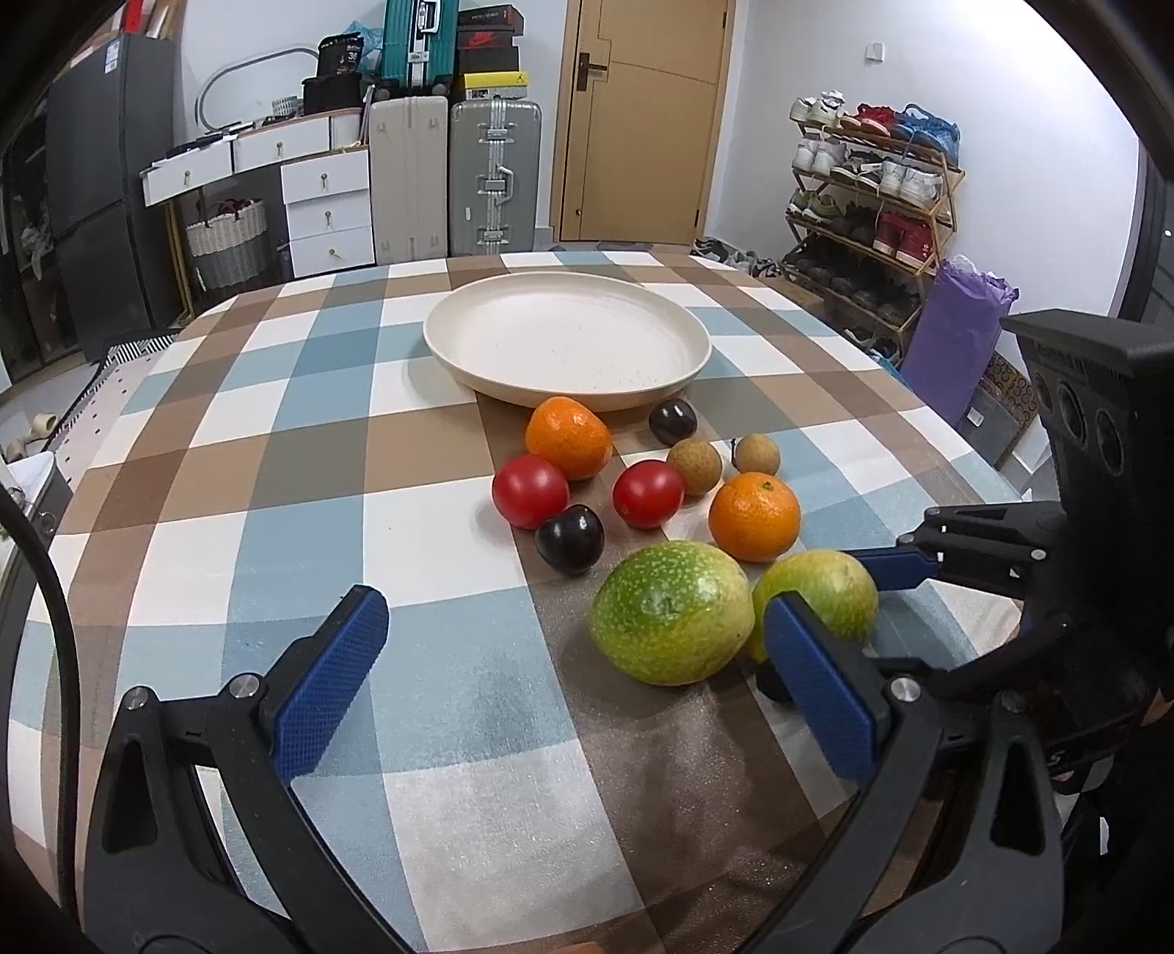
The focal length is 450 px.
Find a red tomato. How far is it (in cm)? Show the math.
Position in the image: (532, 492)
Opposite edges: (498, 510), (559, 470)
Apparent size = √((559 - 498)² + (510 - 470)²) = 73 px
Physical size ≈ 3.3 cm
Distance from the camera = focal length · physical size / apparent size = 450 · 3.3 / 73 = 20.3 cm
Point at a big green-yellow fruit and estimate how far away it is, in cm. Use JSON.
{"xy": [674, 610], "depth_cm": 13.2}
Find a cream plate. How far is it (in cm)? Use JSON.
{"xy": [523, 339], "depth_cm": 35.8}
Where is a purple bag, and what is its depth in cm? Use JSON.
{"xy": [943, 339], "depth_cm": 113.4}
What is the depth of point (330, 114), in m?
1.15
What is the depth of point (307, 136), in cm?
114.1
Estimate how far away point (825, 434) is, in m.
0.30
